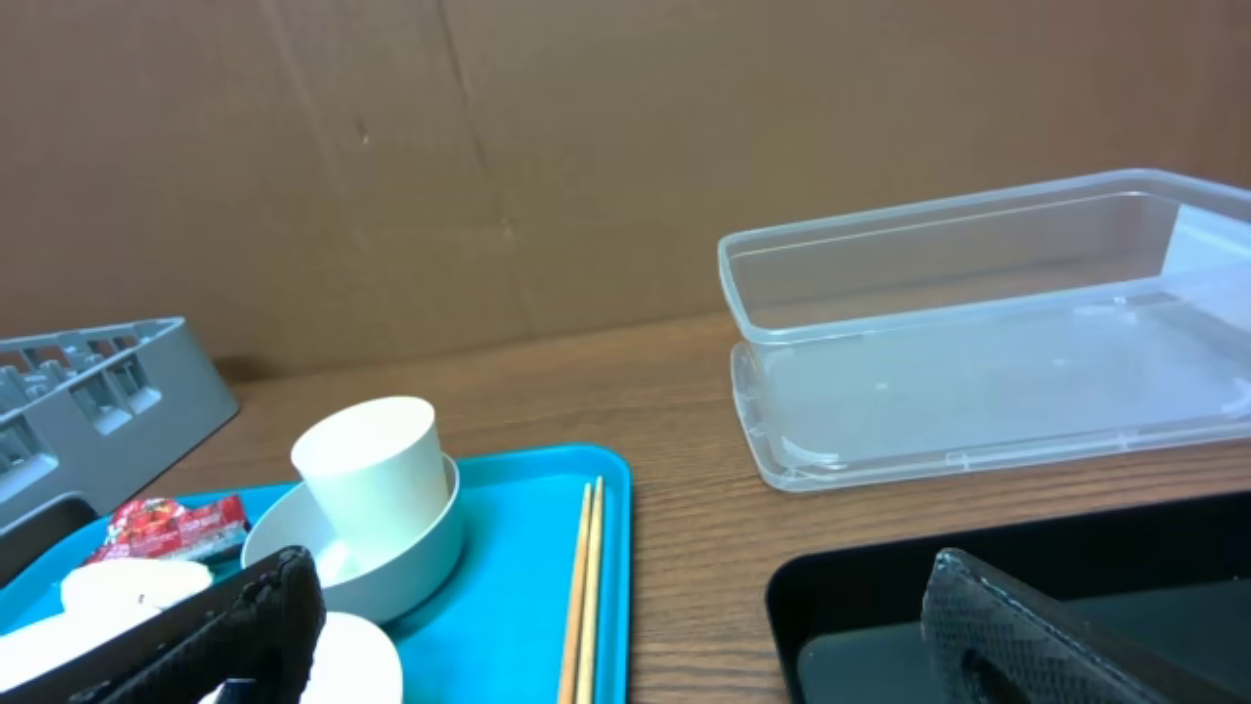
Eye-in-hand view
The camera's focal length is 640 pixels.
Is it untrue that the cup is not right of the crinkled red wrapper?
Options: no | yes
yes
If you stood facing the lens, would the crinkled red wrapper be on your right compared to the cup?
Options: no | yes
yes
